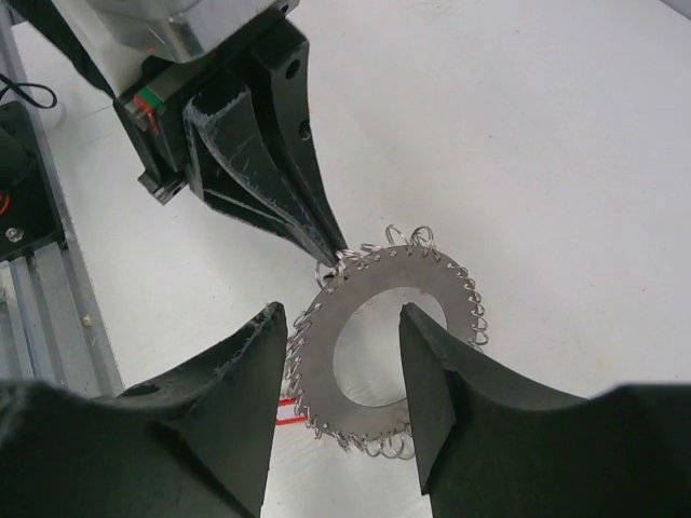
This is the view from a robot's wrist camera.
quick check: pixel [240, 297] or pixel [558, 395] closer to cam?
pixel [558, 395]
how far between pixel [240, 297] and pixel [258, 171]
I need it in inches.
7.8 inches
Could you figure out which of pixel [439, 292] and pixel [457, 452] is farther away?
pixel [439, 292]
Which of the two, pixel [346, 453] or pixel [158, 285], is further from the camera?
pixel [158, 285]
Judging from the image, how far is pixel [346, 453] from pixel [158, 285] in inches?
8.3 inches
